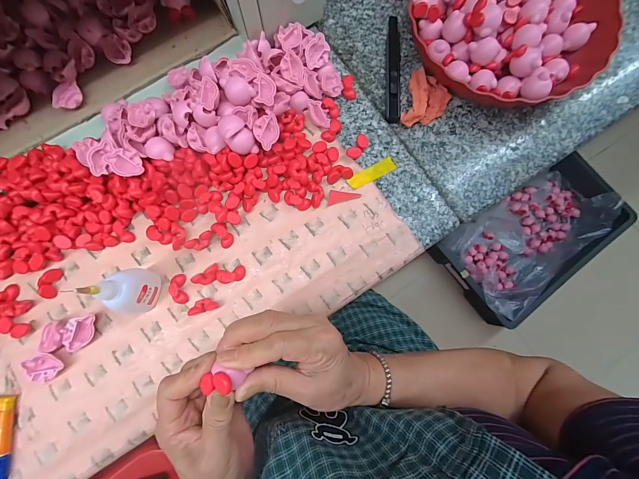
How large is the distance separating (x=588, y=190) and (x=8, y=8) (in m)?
1.54

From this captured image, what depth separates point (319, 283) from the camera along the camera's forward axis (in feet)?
1.10

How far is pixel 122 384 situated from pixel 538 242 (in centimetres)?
125.8

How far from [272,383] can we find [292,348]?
3.7 cm

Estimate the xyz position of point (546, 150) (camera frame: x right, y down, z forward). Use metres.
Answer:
(0.286, -0.113, 0.378)

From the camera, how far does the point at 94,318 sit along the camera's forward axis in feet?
1.03

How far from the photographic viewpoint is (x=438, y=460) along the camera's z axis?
20.1cm

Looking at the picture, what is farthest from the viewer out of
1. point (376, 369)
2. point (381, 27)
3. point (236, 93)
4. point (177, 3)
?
point (381, 27)

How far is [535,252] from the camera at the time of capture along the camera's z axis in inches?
42.36

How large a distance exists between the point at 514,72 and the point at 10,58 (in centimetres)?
59.1

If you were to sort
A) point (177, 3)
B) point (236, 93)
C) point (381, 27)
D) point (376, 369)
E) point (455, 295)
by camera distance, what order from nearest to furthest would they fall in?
point (376, 369)
point (236, 93)
point (177, 3)
point (381, 27)
point (455, 295)

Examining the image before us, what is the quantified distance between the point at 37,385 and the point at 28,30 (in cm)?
40.1

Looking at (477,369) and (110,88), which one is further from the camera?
(110,88)

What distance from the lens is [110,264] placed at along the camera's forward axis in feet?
1.10

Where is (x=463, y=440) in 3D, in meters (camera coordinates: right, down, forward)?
(0.097, 0.136, 0.202)

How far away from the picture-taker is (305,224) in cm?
34.2

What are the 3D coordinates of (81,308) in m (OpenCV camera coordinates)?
(-0.259, 0.075, 0.326)

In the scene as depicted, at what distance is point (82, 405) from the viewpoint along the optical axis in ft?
1.01

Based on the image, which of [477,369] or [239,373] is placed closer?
[239,373]

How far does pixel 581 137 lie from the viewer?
381 millimetres

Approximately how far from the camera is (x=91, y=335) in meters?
0.31

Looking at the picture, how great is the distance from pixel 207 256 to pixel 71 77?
261 millimetres

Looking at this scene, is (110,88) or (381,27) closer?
(110,88)
